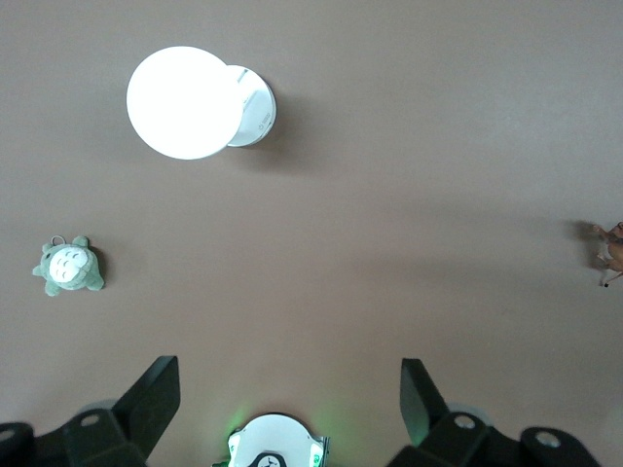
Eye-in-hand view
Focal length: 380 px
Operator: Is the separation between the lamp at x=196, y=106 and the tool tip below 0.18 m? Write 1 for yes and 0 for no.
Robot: 0
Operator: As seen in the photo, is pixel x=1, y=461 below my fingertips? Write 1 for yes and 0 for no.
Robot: 1
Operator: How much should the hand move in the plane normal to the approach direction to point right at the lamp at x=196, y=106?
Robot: 0.112 m to the left, 0.177 m up
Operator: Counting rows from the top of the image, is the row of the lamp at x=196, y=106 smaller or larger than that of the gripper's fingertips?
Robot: smaller
